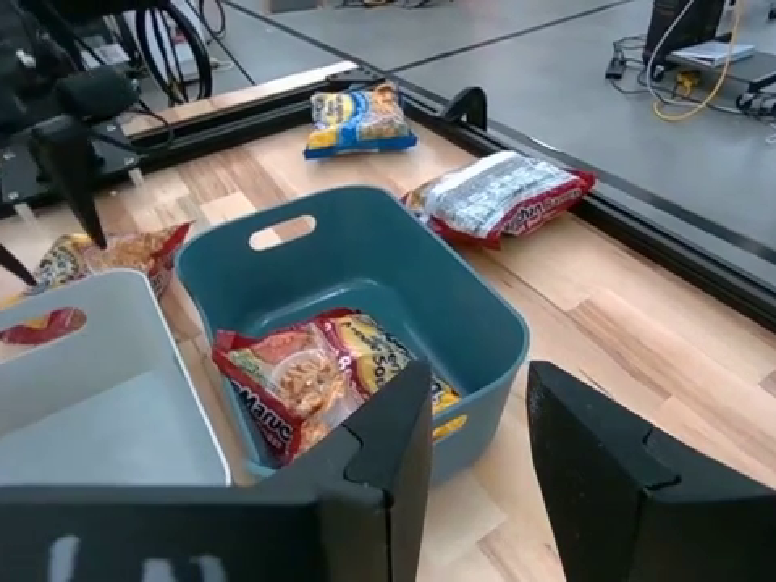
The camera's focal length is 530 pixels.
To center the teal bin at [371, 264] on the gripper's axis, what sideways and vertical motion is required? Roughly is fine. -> In gripper coordinates, pointing the fingers straight at the teal bin at [371, 264] calls for a shift of 0.06 meters to the left and 0.06 meters down.
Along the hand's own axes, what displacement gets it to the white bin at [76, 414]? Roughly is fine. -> It's 0.24 meters to the left, 0.13 meters down and 0.19 meters forward in the gripper's frame.
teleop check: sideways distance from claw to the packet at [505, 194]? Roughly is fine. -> Looks like 0.05 meters to the right.
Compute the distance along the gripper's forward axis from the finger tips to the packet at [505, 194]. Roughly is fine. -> 0.34 meters along the approach axis.
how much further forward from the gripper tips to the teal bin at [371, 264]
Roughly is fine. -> Something like 0.30 meters.
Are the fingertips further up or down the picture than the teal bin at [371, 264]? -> The fingertips are further down in the picture.
